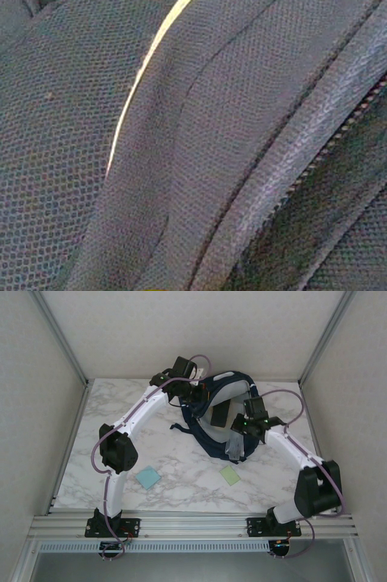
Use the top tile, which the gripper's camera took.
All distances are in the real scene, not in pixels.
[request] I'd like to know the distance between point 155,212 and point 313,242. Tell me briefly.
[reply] Estimated: 35mm.
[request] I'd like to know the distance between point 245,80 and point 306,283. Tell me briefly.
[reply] Estimated: 40mm.
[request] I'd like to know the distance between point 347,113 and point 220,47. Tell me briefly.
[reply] Estimated: 32mm.
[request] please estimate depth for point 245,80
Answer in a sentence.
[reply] It's 97mm away.
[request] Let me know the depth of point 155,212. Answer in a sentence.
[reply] It's roughly 111mm from the lens.
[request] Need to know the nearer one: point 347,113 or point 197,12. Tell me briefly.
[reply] Should be point 347,113.
